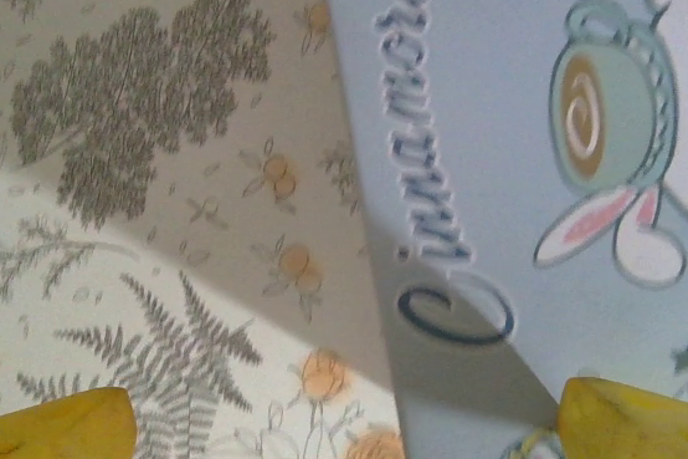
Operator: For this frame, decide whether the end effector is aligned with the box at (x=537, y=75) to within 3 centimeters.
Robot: no
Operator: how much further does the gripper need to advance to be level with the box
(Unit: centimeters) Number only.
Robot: 3.4
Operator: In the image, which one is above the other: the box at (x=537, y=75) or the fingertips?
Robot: the box at (x=537, y=75)
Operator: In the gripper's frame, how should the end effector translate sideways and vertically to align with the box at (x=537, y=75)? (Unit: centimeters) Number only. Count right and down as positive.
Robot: [4.0, -5.7]
